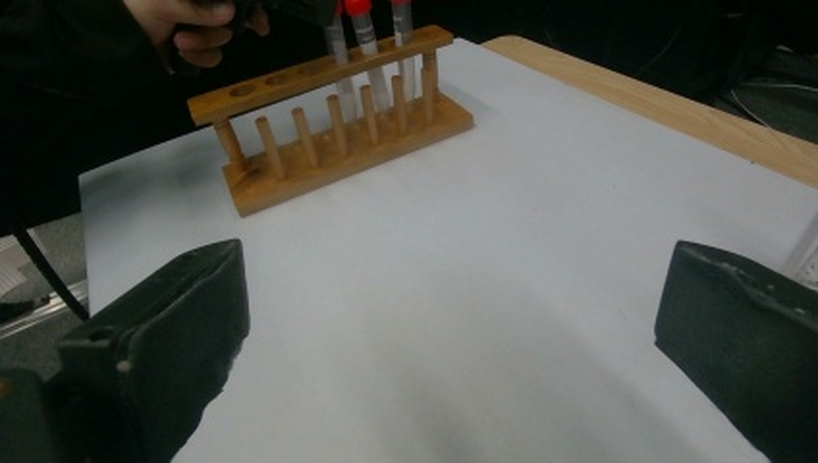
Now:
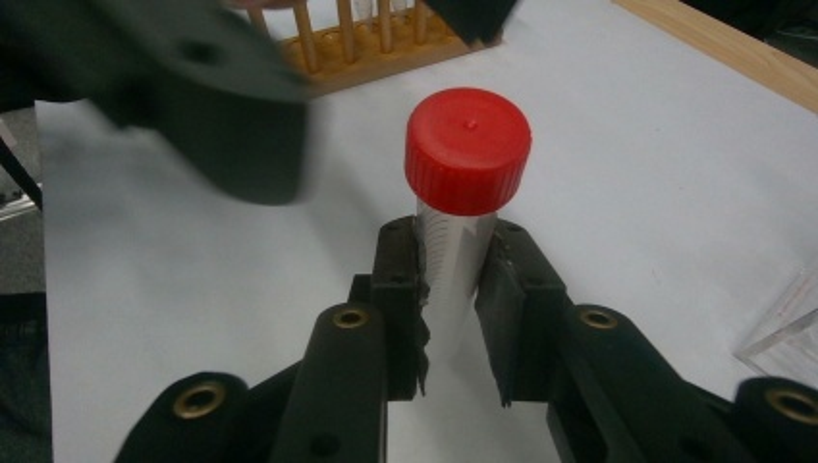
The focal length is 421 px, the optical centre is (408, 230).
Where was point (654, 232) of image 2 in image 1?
[619, 276]
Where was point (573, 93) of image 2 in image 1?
[539, 163]
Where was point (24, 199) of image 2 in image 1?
[51, 304]
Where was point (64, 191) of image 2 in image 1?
[107, 288]
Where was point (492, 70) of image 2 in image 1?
[468, 150]
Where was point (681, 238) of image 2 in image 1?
[643, 278]
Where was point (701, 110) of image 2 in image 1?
[650, 167]
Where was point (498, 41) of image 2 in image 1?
[470, 125]
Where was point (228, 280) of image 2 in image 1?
[249, 352]
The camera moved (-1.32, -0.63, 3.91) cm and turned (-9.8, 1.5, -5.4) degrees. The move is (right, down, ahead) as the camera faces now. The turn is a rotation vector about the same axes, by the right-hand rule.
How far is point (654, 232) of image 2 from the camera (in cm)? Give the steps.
Same point in image 1: (619, 276)
Lens distortion: small
With the camera's turn undone = (619, 276) rotated by (9.8, -1.5, 5.4) degrees = (602, 223)
Parallax in x = 602 − 654 = -52 px
Pixels from centre = 602 − 408 = 194 px
Depth = (focal length × move right − pixels from centre × move ahead) / parallax = (421 × (-1.32) − 194 × 3.91) / (-52) = (-555.72 − 758.54) / (-52) = -1314.26 / (-52) = 25.3 cm
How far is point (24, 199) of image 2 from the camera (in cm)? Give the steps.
Same point in image 1: (51, 304)
Lens distortion: small
With the camera's turn undone = (51, 304) rotated by (9.8, -1.5, 5.4) degrees = (33, 197)
Parallax in x = 33 − 24 = 9 px, too small to triangulate
Estimated depth ≈ 112.2 cm
